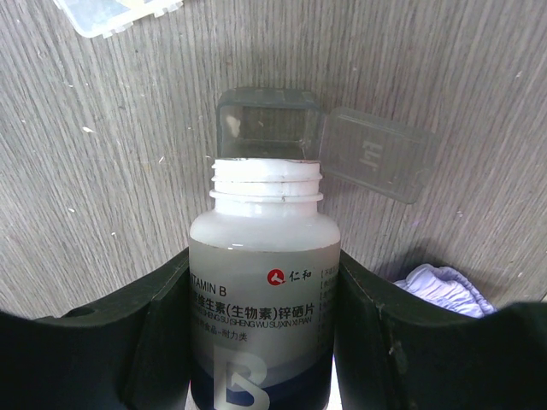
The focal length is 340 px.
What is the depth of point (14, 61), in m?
0.127
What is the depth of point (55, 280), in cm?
20.4
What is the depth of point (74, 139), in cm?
14.7
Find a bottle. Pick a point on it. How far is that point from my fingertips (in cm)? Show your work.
Where the fingertips would meet: pixel (263, 249), depth ≈ 14.9 cm
Bottle: pixel (265, 252), depth ≈ 9.1 cm
Ahead = object depth − fingertip depth = 9.1 − 14.9 = -5.8 cm
Right of the fingertips ≈ 0.1 cm
Down from the fingertips ≈ -0.6 cm
Total distance = √(ahead² + right² + down²) = √((-5.8)² + 0.1² + (-0.6)²) = 5.8 cm
